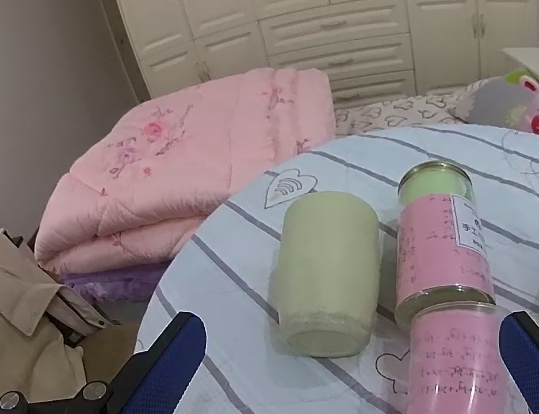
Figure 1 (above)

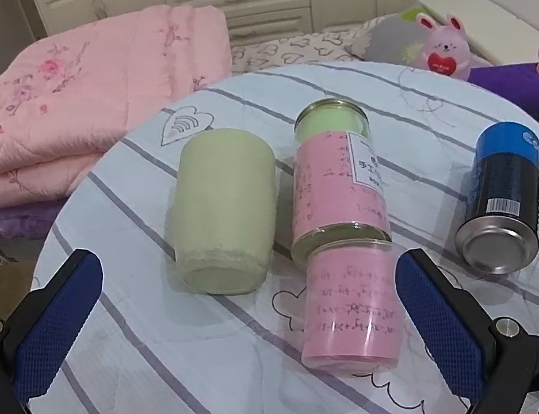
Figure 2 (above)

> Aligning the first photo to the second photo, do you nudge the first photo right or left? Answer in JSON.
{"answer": "left"}
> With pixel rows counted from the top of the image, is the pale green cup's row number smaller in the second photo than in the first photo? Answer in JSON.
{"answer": "yes"}
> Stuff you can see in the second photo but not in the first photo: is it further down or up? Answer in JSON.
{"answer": "down"}
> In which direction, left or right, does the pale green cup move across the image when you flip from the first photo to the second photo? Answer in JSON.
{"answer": "left"}
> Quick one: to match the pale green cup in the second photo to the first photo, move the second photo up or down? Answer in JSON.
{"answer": "down"}
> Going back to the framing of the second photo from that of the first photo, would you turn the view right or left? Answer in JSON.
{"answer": "right"}
